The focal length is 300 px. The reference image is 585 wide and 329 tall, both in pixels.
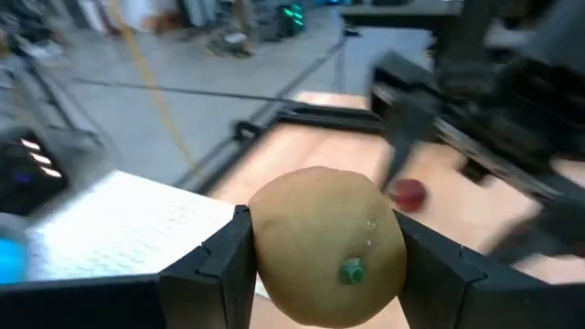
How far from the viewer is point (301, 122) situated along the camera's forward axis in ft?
2.261

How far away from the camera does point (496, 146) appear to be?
0.564 ft

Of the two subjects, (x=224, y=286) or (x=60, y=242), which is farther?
(x=60, y=242)

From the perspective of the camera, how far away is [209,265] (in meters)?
0.065

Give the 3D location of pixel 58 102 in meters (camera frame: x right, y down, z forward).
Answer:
(-2.057, -0.563, 2.543)

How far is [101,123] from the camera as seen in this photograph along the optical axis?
117.67 inches

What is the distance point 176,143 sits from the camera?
2471 mm

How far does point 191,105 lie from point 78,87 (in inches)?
87.59

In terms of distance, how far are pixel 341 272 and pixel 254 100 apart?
9.873 ft

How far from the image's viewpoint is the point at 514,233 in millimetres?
161

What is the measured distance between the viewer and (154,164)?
226.4 cm

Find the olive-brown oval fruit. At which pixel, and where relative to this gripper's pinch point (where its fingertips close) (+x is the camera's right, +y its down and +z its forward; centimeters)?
(326, 246), offset (-0.1, 0.2, -3.0)

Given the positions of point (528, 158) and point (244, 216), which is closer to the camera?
point (244, 216)

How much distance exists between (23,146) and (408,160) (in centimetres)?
250.9

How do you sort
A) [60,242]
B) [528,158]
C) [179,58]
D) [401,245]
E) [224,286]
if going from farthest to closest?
1. [179,58]
2. [60,242]
3. [528,158]
4. [401,245]
5. [224,286]

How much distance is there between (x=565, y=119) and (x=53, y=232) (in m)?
0.422

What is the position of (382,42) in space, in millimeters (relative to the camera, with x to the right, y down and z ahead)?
(1098, -1564, 3682)

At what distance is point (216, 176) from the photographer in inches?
21.53
